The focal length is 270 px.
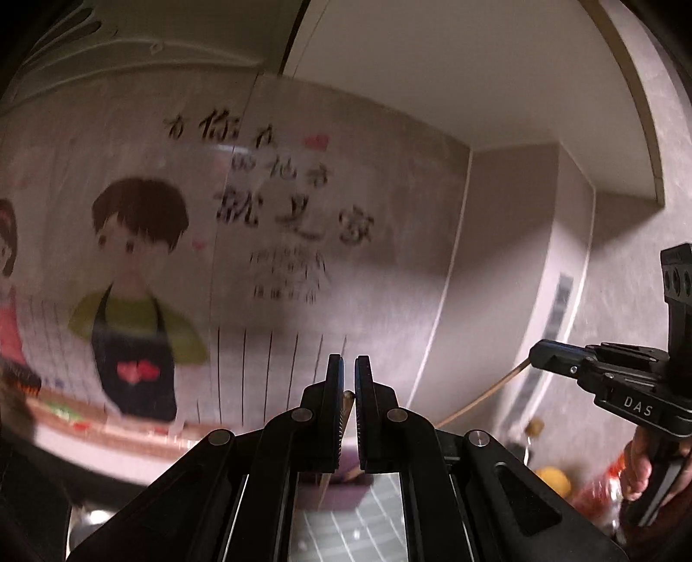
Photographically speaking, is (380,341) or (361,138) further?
(380,341)

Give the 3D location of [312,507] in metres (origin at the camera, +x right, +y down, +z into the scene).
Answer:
(-0.062, 0.378, 0.355)

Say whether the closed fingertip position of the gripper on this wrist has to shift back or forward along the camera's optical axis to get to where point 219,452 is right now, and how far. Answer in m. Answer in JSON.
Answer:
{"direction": "back", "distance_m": 0.078}

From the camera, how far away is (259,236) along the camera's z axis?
0.341 m

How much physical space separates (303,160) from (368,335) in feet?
0.967

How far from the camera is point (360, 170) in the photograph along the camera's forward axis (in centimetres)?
36.2

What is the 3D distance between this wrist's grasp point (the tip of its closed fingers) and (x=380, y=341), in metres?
0.340

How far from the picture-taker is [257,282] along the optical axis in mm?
358

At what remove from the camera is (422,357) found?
512 mm

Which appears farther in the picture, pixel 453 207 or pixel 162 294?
pixel 453 207

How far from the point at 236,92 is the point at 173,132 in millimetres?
101

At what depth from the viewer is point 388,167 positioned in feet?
1.231

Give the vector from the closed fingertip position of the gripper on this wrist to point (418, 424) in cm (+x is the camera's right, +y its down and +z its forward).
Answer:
(2.0, 0.3, -6.3)

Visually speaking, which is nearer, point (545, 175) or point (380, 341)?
point (545, 175)

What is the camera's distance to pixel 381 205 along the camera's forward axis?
0.390 meters

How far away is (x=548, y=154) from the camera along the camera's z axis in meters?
0.271

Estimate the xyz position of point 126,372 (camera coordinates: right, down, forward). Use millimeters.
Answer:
(-362, 131, 311)

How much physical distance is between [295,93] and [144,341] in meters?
0.426

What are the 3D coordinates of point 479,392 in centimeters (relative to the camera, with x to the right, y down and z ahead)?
(21.4, 16.2, 37.3)

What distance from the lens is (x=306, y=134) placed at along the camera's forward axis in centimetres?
32.0

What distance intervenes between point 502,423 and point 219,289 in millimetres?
509

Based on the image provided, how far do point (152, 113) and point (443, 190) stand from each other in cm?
48.2

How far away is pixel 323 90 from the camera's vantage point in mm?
304

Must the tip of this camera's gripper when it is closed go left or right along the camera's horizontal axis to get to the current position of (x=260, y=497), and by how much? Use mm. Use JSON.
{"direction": "left", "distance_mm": 18}

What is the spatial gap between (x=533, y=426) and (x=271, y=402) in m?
0.537
